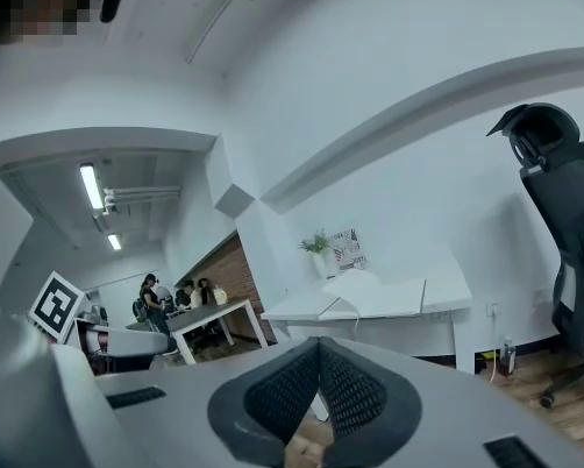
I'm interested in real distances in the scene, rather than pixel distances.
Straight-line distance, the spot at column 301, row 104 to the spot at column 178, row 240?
approx. 3.77 m
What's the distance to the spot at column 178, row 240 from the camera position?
approx. 3.62 m
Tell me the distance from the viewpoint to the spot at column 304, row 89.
approx. 0.97 m
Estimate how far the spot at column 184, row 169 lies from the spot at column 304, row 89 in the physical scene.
approx. 2.68 m
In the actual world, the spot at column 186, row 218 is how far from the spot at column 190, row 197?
approx. 0.44 m
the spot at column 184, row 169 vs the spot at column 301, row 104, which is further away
the spot at column 184, row 169
